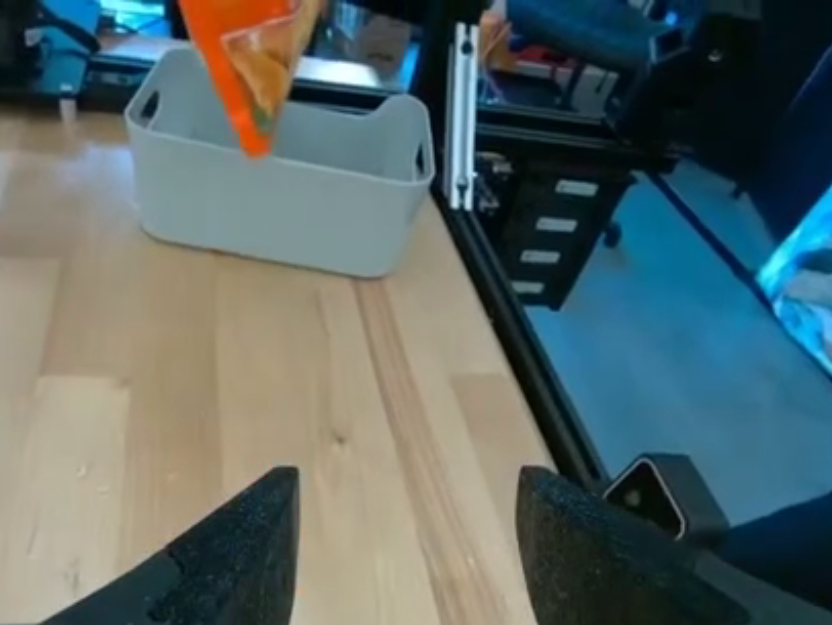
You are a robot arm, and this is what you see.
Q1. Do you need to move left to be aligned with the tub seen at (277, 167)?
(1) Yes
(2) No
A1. 1

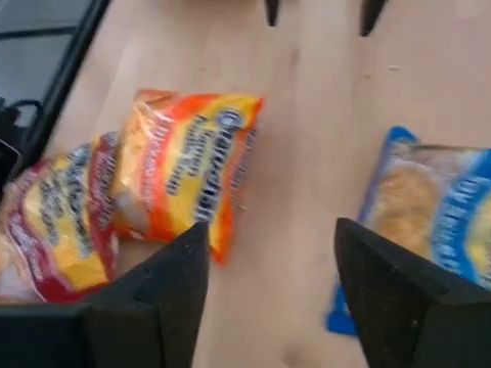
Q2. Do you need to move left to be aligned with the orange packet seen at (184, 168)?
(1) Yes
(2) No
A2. 1

